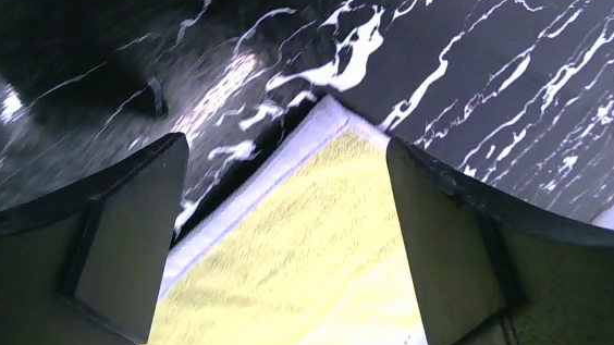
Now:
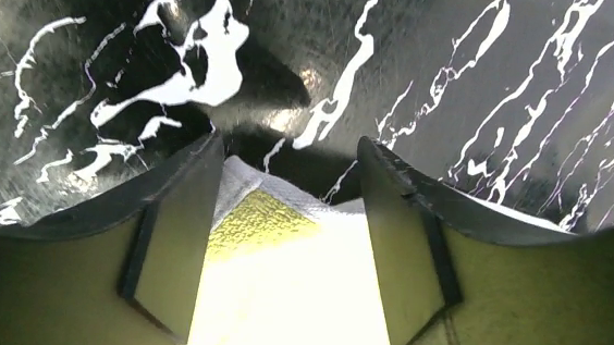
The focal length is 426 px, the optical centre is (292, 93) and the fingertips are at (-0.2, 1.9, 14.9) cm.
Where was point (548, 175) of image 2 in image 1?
[507, 187]
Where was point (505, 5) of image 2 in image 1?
[528, 57]
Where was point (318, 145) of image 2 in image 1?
[388, 132]
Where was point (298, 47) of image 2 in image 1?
[405, 59]
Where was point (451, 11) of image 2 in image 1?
[497, 53]
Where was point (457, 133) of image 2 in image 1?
[468, 143]
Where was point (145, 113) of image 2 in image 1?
[299, 87]
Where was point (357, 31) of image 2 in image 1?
[441, 56]
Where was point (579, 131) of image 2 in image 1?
[537, 158]
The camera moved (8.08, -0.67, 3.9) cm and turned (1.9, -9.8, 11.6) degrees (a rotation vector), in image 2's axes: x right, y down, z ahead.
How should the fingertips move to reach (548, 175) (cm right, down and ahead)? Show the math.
Match in image 1: (507, 187)
Lens distortion: small
Corrected for the turn = (507, 187) rotated by (-1.9, 9.8, -11.6) degrees = (628, 155)
Disparity in x = 628 - 548 = 80 px
Pixels from centre = 628 - 292 = 336 px
Depth = (focal length * move right - pixels from centre * move ahead) / disparity = (426 * 8.08 - 336 * 3.9) / 80 = (3442.08 - 1310.4) / 80 = 2131.68 / 80 = 26.6 cm
Right of the camera ≈ 16.2 cm
Down from the camera ≈ 5.2 cm
Offset = (right, down, depth) - fingertips = (16.2, 5.2, 26.6) - (-0.2, 1.9, 14.9) = (16.4, 3.3, 11.7) cm
Between the fingers? no
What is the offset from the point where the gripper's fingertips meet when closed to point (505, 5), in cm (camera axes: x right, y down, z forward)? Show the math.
Match in image 1: (528, 57)
Lens distortion: small
Corrected for the turn = (528, 57) rotated by (-1.9, 9.8, -11.6) degrees = (620, 8)
Disparity in x = 620 - 505 = 115 px
Pixels from centre = 620 - 292 = 328 px
Depth = (focal length * move right - pixels from centre * move ahead) / disparity = (426 * 8.08 - 328 * 3.9) / 115 = (3442.08 - 1279.2) / 115 = 2162.88 / 115 = 18.8 cm
Right of the camera = (x - centre x) * depth / focal length = (505 - 292) * 18.8 / 426 = 9.4 cm
Down from the camera = (y - centre y) * depth / focal length = (5 - 93) * 18.8 / 426 = -3.9 cm
Offset = (right, down, depth) - fingertips = (9.4, -3.9, 18.8) - (-0.2, 1.9, 14.9) = (9.6, -5.8, 3.9) cm
Between the fingers? no
